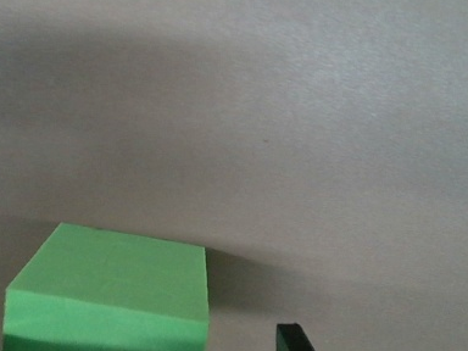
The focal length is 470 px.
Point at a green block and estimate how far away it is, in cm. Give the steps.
Location: (106, 310)
Edge pixels: (4, 335), (202, 349)
Span in pixels = sqrt((202 - 4)**2 + (349 - 335)**2) = 198 px
Physical span ~ 5.8 cm
Depth = focal length * physical span / span in pixels = 470 * 5.8 / 198 = 13.8 cm
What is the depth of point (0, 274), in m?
0.201
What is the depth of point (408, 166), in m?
0.180
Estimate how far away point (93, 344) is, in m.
0.136
